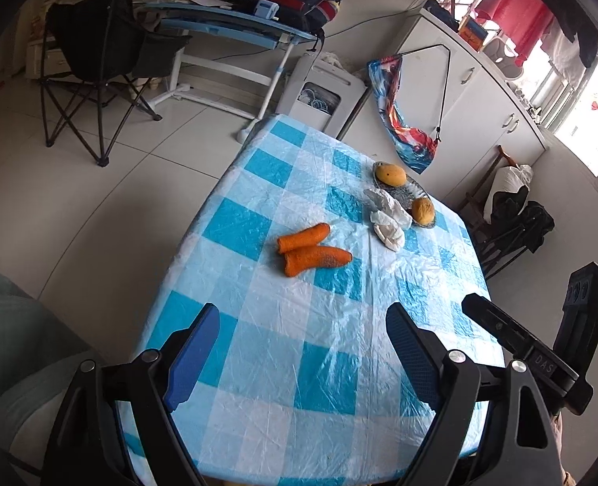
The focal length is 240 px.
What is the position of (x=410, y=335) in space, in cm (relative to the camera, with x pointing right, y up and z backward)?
(4.4, -3.7, -8.5)

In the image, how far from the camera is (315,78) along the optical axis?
0.973 metres

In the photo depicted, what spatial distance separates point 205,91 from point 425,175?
4.725ft

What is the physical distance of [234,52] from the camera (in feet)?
3.385

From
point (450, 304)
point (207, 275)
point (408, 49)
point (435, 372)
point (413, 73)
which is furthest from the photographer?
point (413, 73)

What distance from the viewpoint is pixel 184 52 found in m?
0.992

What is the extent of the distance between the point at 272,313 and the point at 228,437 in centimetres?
10.5

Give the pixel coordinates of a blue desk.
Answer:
(232, 27)

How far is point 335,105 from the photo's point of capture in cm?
108.5

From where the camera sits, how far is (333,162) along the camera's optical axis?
14.85 inches

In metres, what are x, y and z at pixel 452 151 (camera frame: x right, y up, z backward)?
(0.877, 0.522, -1.124)

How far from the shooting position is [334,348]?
192 millimetres

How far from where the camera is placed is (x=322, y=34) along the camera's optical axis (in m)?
0.761

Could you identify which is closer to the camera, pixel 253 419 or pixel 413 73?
pixel 253 419

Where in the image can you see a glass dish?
(410, 190)

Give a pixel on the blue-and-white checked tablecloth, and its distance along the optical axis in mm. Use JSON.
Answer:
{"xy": [303, 340], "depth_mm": 186}

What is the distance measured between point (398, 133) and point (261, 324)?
3.935 ft

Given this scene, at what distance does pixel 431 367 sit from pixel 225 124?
51.43 inches

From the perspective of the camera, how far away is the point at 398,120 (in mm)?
1038

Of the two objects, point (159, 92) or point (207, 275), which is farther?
point (159, 92)

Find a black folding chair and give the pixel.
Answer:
(93, 63)
